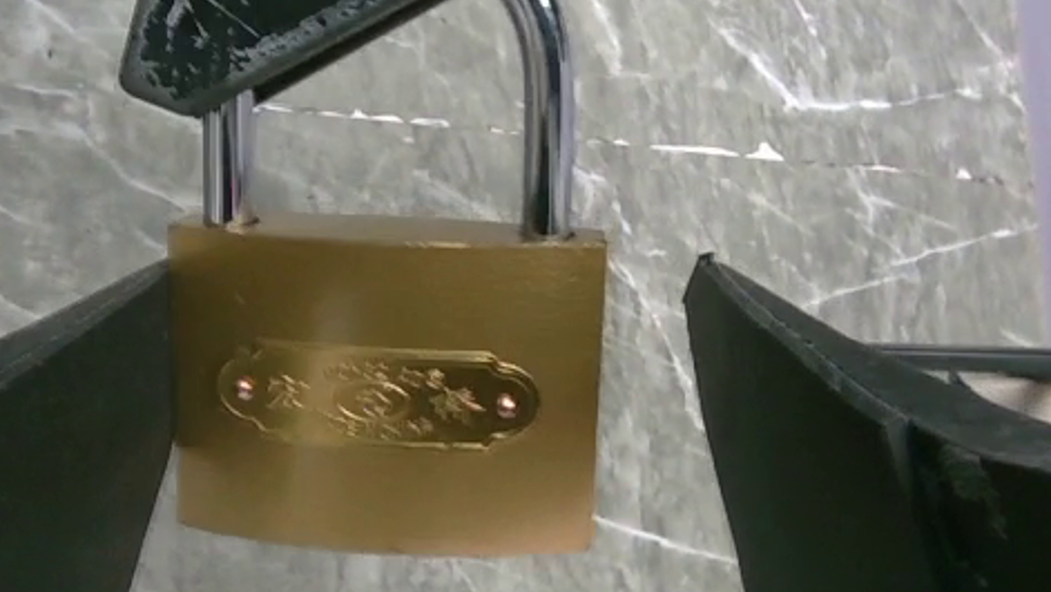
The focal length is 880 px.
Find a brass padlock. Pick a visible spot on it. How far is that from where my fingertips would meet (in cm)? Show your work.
Where the fingertips would meet: at (437, 283), depth: about 14.9 cm
Brass padlock: at (391, 378), depth: about 12.8 cm
Forward = object depth - fingertip depth = 12.8 - 14.9 = -2.1 cm
Right of the fingertips: about -0.6 cm
Down from the fingertips: about 1.1 cm
Total distance = sqrt(forward^2 + right^2 + down^2) = sqrt((-2.1)^2 + (-0.6)^2 + 1.1^2) = 2.4 cm
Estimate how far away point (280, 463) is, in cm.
13.1
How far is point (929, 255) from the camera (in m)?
0.553
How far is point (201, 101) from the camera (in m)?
0.123
